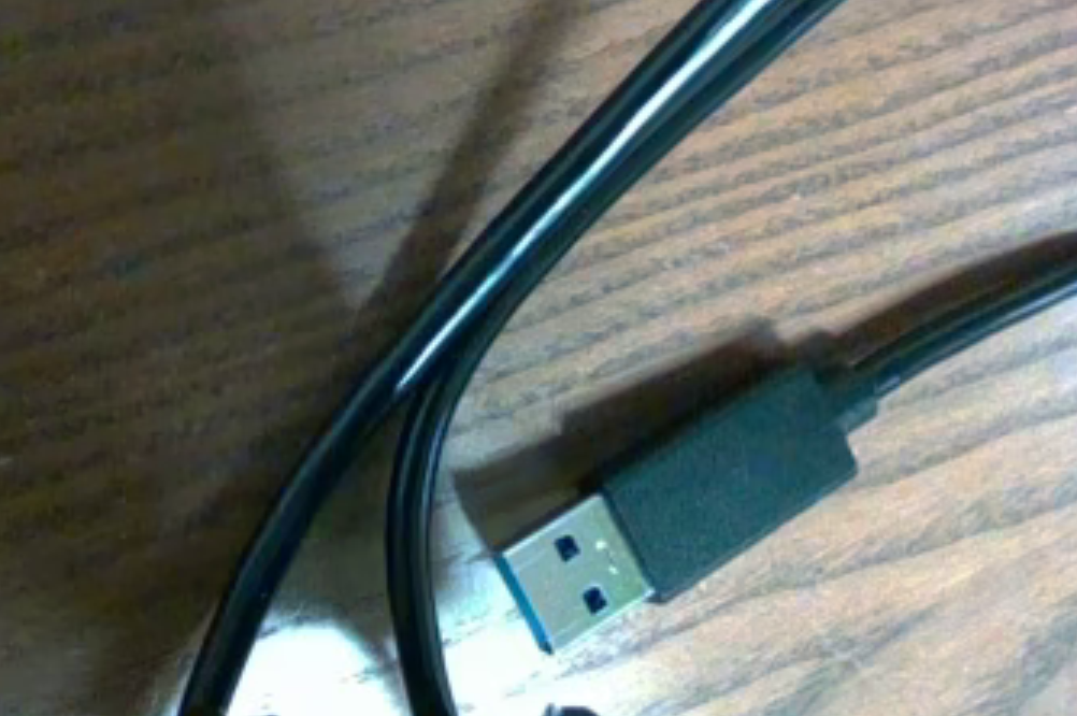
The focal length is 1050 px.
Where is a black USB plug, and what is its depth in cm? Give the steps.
Pixel: (730, 475)
Opposite edges: (522, 613), (844, 398)
Size in the image = sqrt((844 - 522)**2 + (613 - 398)**2) = 387 px
True size ~ 4.4 cm
Depth = focal length * true size / size in the image = 1050 * 4.4 / 387 = 11.9 cm
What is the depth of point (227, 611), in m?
0.101
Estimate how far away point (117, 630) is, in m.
0.101
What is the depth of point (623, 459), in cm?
11.2
